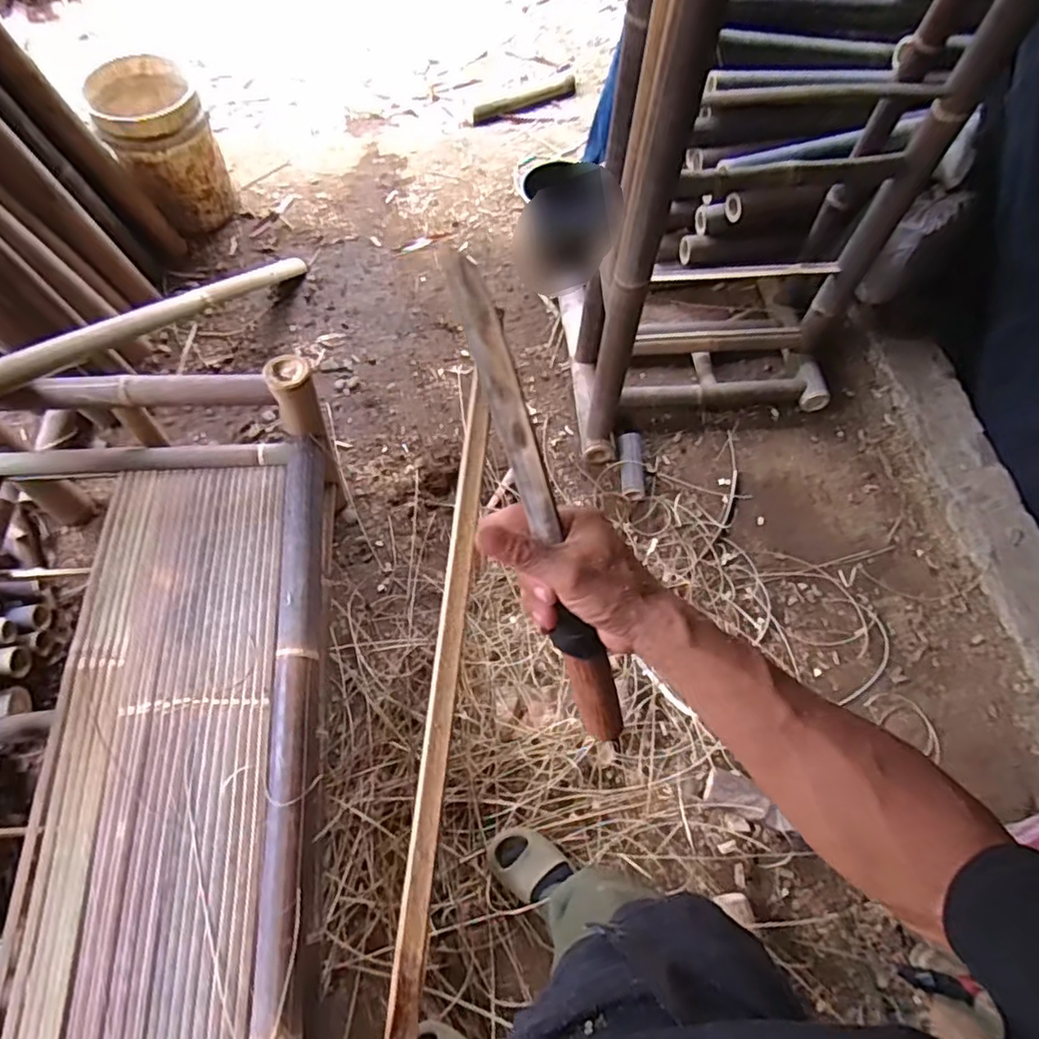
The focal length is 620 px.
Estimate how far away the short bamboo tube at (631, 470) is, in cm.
163.1
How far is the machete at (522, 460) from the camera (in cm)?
39.7
